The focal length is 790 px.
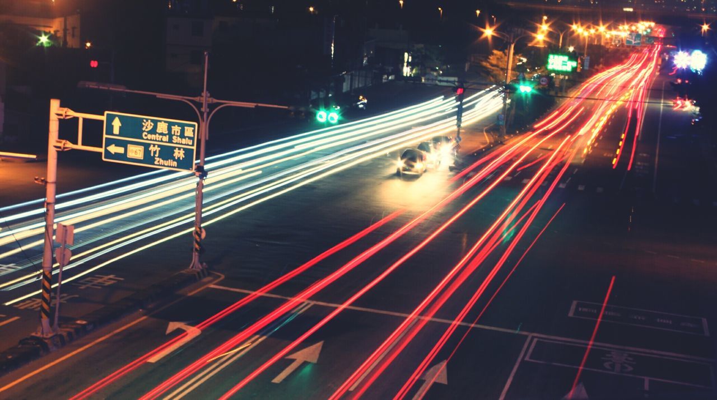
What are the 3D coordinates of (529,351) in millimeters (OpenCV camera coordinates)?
(4042, 3597, 18750)

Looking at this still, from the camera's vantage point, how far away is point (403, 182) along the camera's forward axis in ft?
146

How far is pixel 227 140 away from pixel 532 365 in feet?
136

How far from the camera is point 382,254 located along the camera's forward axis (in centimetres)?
2800

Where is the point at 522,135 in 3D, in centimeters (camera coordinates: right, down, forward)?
(1514, -601, 7312)

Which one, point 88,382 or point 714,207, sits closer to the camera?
point 88,382

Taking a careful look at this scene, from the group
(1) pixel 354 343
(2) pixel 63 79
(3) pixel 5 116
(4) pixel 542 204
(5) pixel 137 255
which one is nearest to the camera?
(1) pixel 354 343

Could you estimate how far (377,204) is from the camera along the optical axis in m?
37.3

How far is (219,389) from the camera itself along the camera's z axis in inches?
606

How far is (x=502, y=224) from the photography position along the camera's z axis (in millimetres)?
34406

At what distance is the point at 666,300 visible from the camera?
79.0 ft

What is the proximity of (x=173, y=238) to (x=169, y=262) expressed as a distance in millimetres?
3474

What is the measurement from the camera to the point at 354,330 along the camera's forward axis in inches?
773

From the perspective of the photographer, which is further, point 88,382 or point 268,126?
point 268,126

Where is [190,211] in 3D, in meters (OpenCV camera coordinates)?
(-7.08, 0.47, 33.41)

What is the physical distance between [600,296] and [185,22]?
2244 inches

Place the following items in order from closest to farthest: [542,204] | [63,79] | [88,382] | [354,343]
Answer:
[88,382], [354,343], [542,204], [63,79]

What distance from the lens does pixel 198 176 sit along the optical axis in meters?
24.2

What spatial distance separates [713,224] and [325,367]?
28.3 m

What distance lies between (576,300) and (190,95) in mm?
48881

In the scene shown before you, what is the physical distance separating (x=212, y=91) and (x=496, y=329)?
54.4 m

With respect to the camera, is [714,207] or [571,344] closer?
[571,344]

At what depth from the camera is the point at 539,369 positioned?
1750 cm
